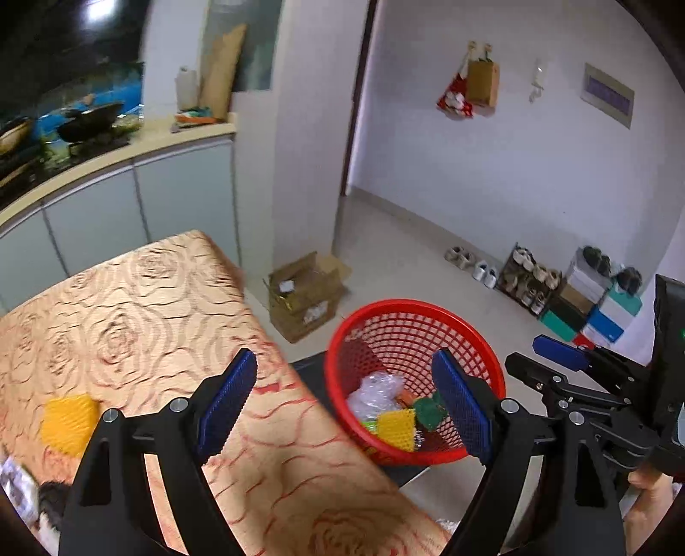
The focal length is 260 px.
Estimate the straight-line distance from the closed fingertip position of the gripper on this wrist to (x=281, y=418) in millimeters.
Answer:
109

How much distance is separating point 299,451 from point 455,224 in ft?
6.417

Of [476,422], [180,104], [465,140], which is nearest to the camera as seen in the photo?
[476,422]

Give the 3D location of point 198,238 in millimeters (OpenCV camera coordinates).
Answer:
(-225, -72, 367)

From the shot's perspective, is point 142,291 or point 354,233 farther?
point 354,233

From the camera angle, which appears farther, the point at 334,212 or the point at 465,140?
the point at 465,140

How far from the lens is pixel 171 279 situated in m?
0.292

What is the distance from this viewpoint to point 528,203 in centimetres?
134.2

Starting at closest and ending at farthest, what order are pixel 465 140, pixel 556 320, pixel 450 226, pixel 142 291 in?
pixel 142 291, pixel 556 320, pixel 465 140, pixel 450 226

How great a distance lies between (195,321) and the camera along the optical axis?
251mm

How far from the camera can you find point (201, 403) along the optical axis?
7.2 cm

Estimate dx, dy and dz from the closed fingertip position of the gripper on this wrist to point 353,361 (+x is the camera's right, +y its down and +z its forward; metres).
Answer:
(0.015, 0.067, 0.211)

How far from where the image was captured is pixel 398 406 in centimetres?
34.1

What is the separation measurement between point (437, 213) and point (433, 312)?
5.805 feet

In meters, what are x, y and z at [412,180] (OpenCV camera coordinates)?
(0.550, -0.819, 1.911)

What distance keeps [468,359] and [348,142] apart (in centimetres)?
214.1

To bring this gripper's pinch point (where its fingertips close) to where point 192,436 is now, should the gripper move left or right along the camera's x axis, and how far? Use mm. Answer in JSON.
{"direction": "left", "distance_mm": 45}

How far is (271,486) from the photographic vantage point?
14.7 centimetres

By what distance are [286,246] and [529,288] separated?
145.9 cm

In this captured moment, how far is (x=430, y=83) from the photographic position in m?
1.400

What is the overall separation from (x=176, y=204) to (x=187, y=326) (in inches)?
29.96

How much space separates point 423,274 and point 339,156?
0.923 metres

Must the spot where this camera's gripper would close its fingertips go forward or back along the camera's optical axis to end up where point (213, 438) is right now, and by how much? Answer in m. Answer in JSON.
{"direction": "back", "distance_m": 0.064}

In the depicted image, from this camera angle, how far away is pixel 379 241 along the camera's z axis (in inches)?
70.07

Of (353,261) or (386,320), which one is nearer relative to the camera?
(386,320)

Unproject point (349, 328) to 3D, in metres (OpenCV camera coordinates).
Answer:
(0.008, 0.048, 0.291)

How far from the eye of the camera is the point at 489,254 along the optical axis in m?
1.709
